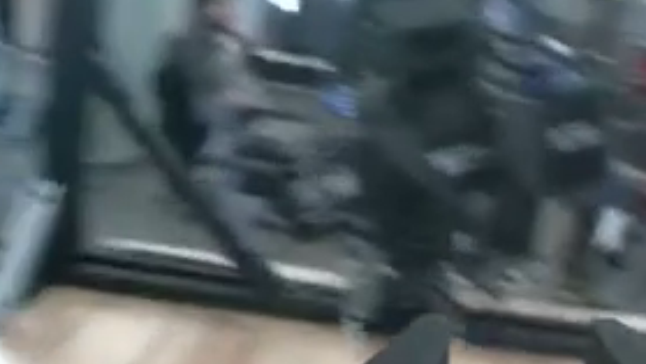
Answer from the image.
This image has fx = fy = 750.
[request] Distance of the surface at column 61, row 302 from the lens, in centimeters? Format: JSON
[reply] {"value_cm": 76.4}
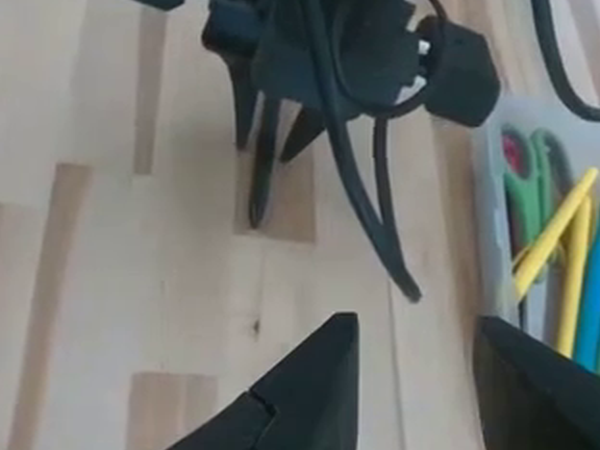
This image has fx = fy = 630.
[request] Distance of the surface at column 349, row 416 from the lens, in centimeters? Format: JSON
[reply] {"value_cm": 8.6}
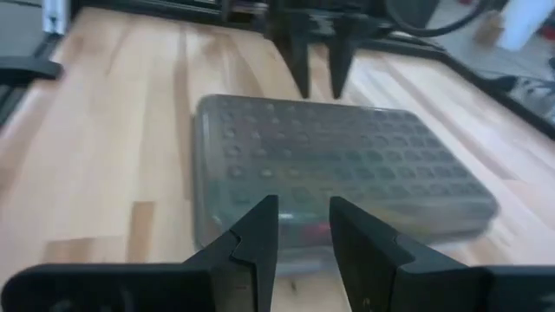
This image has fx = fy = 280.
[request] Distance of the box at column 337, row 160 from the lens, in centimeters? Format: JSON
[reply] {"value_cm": 18.9}
